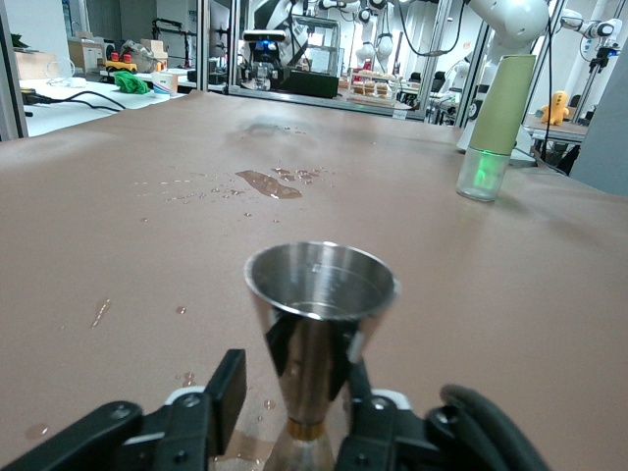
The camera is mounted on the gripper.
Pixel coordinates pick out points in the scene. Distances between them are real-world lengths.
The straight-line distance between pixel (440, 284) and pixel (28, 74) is 1.717 m.
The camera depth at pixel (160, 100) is 1.348 m.
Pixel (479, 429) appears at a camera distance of 0.101 m.
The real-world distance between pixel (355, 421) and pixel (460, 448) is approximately 0.028 m.
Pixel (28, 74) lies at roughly 1.410 m from the camera.
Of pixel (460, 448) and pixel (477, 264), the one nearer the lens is pixel (460, 448).
